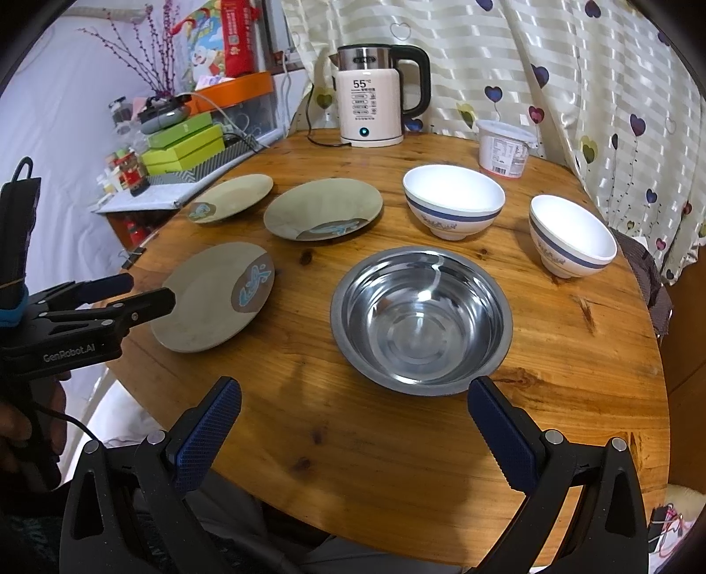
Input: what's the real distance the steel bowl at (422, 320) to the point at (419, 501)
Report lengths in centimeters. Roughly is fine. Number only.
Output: 14
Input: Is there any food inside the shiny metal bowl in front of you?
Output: No, it's empty.
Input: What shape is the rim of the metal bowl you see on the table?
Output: The rim of the metal bowl is round.
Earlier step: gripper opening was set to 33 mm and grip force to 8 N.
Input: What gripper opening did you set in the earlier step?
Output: 33 mm
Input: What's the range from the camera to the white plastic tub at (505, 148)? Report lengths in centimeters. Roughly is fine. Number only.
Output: 35
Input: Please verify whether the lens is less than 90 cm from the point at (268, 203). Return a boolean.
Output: true
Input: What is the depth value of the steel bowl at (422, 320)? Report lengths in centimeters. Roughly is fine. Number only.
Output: 22
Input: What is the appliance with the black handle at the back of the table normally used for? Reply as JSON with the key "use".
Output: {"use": "boiling water"}
